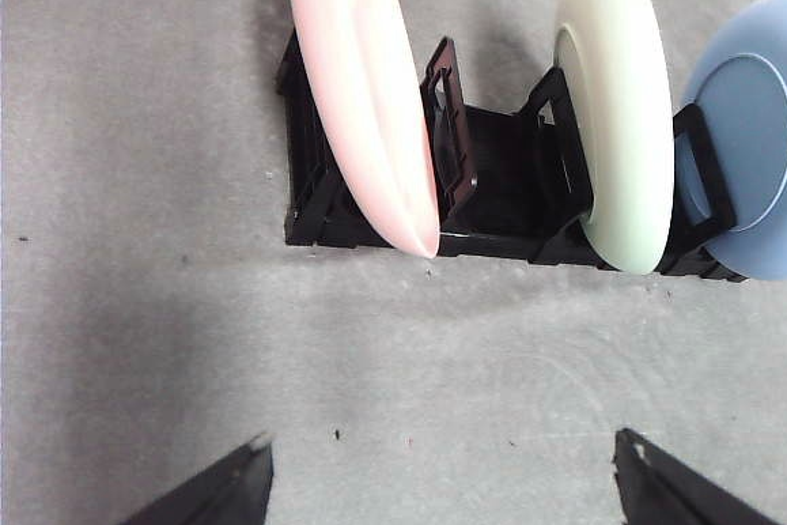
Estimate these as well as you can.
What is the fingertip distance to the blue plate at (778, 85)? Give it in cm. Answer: About 36.5 centimeters.
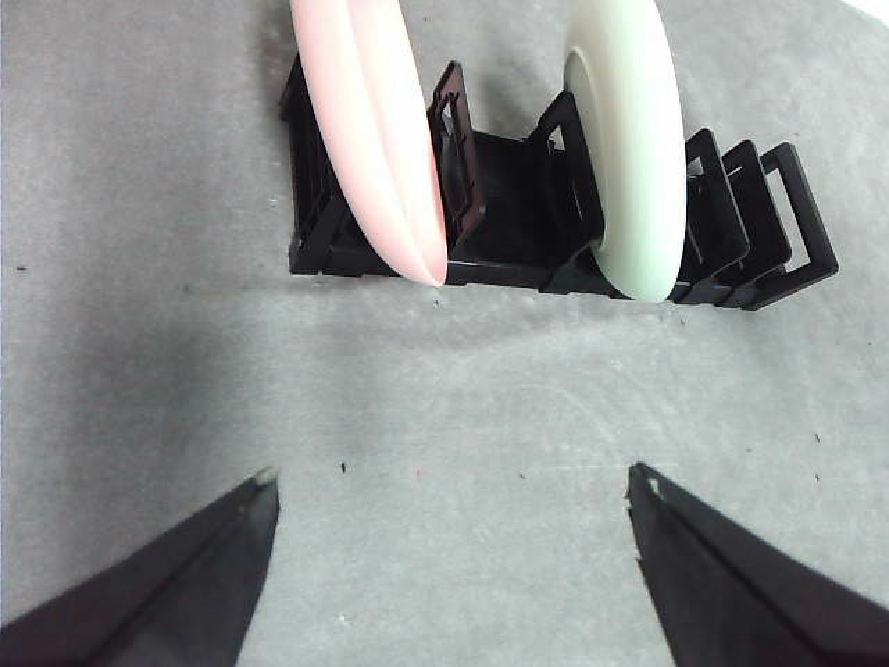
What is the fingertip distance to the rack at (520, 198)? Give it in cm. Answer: About 34.7 centimeters.
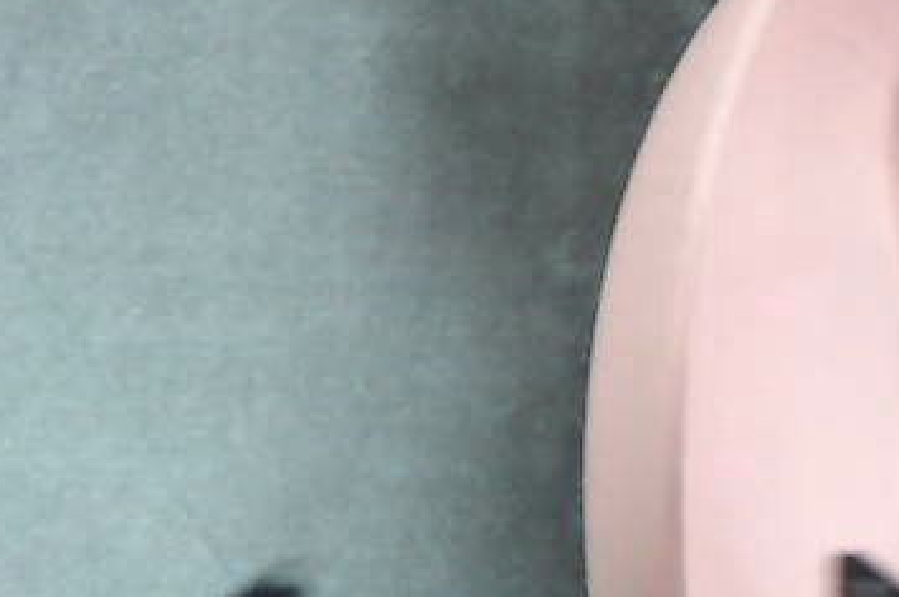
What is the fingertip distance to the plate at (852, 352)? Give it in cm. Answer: About 12.9 centimeters.
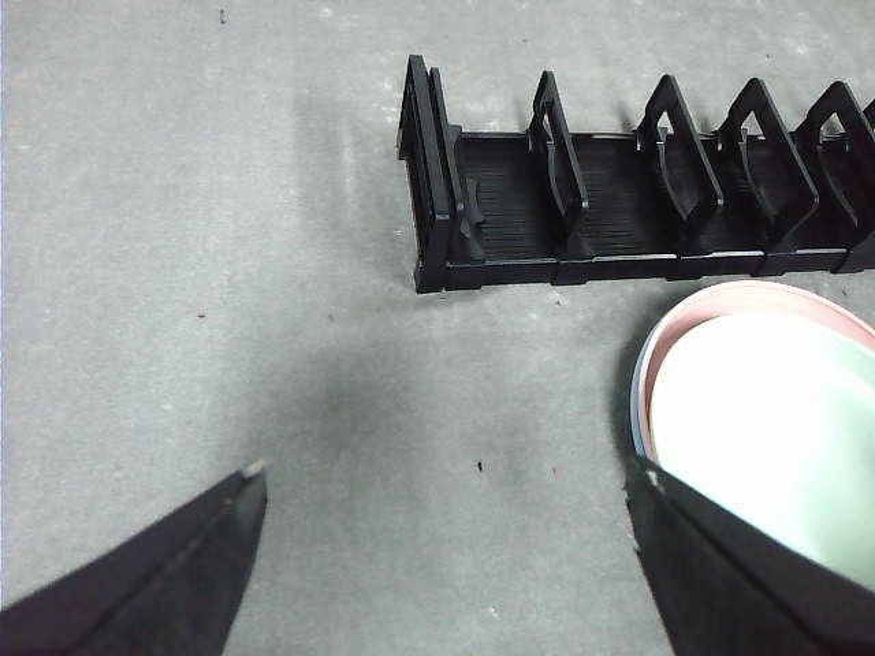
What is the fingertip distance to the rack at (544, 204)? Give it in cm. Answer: About 32.9 centimeters.
